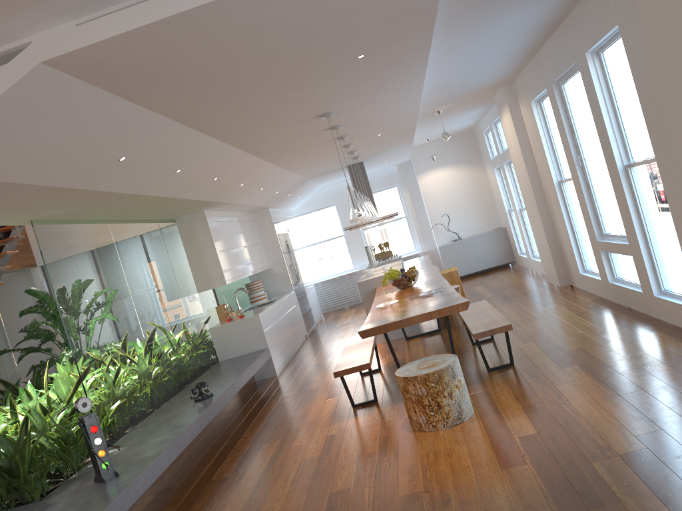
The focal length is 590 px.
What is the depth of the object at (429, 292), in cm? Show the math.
Opposite edges: (419, 295), (442, 290)
Physical size ≈ 22.3 cm
Apparent size = √((442 − 419)² + (295 − 290)²) = 24 px
Distance = focal length × physical size ÷ apparent size = 590 × 22.3 ÷ 24 = 548.2 cm
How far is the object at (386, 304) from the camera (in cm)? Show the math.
Opposite edges: (376, 307), (398, 301)
Physical size ≈ 21.4 cm
Apparent size = √((398 − 376)² + (307 − 301)²) = 23 px
Distance = focal length × physical size ÷ apparent size = 590 × 21.4 ÷ 23 = 549.0 cm
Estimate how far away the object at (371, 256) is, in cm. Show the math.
Opposite edges: (368, 245), (374, 267)
Physical size ≈ 36.3 cm
Apparent size = √((374 − 368)² + (267 − 245)²) = 23 px
Distance = focal length × physical size ÷ apparent size = 590 × 36.3 ÷ 23 = 931.2 cm
